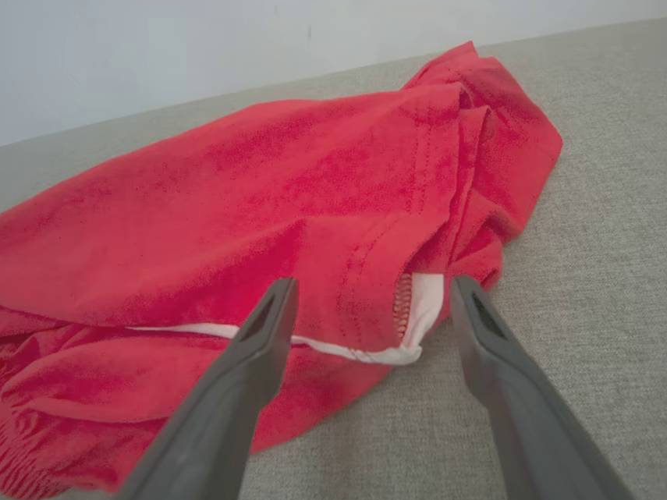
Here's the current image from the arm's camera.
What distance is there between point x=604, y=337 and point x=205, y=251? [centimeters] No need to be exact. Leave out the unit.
18

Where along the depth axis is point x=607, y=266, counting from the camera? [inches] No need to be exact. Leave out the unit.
6

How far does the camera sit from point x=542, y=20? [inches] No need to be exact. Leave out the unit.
19

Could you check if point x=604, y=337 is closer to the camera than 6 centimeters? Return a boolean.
false

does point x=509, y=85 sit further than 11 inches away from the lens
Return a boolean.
false

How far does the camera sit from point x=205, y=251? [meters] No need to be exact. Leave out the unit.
0.19

